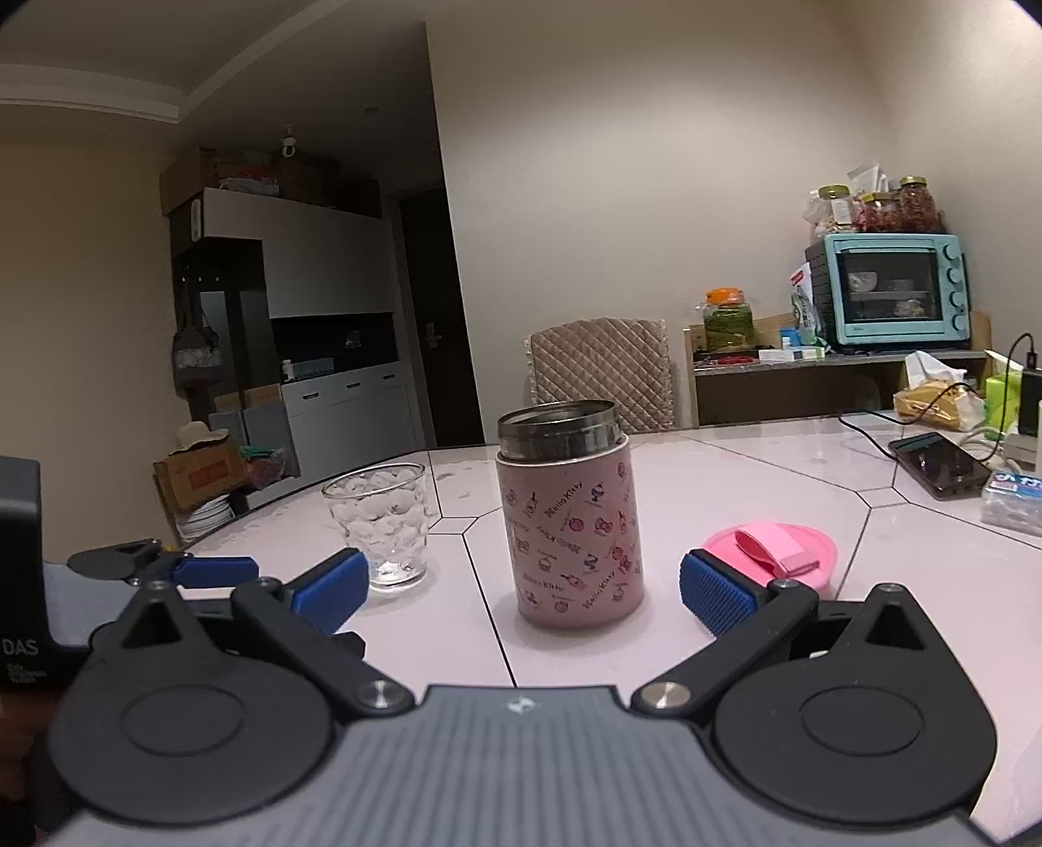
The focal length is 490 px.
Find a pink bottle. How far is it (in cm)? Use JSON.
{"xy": [562, 462], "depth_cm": 25.6}
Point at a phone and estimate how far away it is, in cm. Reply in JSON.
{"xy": [938, 462], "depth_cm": 34.9}
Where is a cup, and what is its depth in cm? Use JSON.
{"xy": [381, 507], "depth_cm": 34.0}
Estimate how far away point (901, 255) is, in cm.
88.8
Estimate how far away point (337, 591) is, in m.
0.11
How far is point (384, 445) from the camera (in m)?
2.90
